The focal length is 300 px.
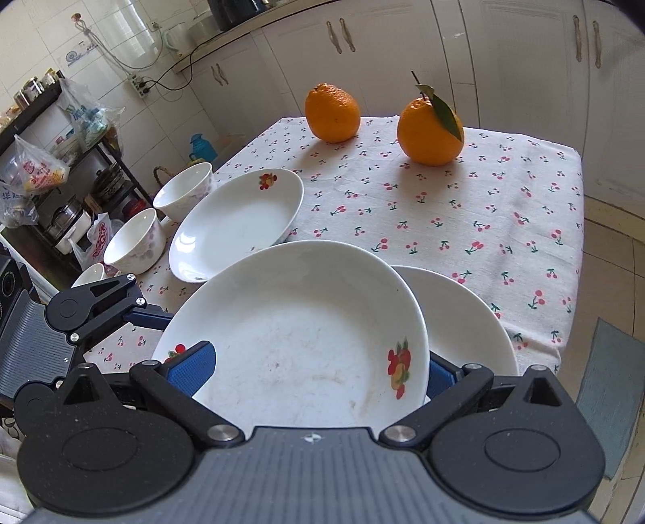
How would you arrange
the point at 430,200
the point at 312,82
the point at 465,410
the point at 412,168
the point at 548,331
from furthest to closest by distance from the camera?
the point at 312,82, the point at 412,168, the point at 430,200, the point at 548,331, the point at 465,410

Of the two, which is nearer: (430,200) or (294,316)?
(294,316)

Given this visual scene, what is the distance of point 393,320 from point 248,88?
161.2cm

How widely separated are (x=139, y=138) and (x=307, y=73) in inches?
44.65

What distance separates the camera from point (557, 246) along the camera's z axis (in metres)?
0.20

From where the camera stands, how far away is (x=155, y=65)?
1326 millimetres

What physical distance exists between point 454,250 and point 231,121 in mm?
1831

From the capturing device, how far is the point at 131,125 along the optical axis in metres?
1.42

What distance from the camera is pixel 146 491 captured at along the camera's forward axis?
0.117 ft

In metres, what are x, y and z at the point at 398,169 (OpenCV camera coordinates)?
(0.105, -0.131, 0.338)

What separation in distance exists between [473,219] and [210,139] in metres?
2.01

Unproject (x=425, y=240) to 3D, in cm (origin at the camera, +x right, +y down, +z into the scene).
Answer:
(10.4, -3.4, 26.0)

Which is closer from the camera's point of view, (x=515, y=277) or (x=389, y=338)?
(x=389, y=338)

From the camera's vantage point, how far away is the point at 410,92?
88.2 centimetres

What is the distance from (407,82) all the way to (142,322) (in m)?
1.07

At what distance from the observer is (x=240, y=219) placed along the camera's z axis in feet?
1.26

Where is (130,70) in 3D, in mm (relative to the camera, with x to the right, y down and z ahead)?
(-1094, -1244, 1240)

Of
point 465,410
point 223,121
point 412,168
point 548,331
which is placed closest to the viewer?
point 465,410

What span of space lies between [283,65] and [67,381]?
1.41 meters

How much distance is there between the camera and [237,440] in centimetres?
5.5

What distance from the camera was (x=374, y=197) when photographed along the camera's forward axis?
32.0cm

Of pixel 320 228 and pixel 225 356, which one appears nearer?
pixel 225 356

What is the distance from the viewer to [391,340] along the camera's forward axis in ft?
0.46
